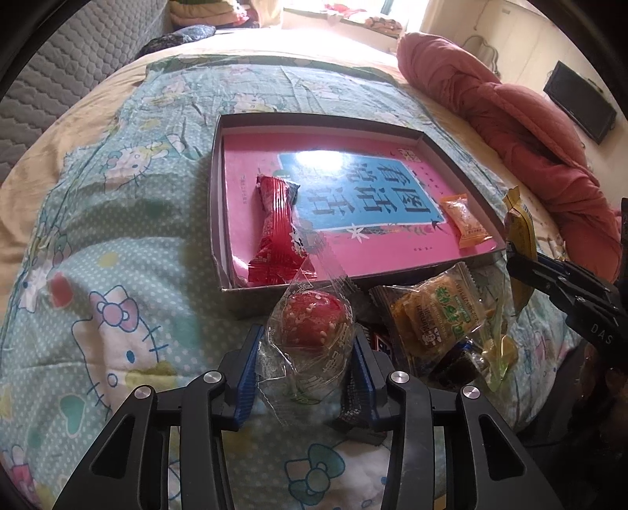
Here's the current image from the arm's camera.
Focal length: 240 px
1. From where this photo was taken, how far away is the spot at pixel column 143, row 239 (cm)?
15.7 centimeters
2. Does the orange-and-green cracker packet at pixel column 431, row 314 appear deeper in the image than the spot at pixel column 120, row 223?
no
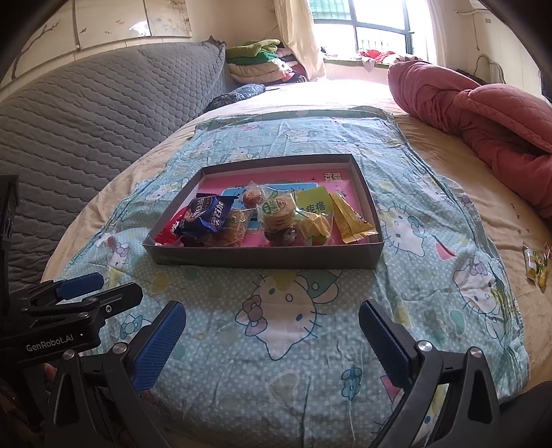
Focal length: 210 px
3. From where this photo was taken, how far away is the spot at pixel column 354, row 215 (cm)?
21.9 centimeters
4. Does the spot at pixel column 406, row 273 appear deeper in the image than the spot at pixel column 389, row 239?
no
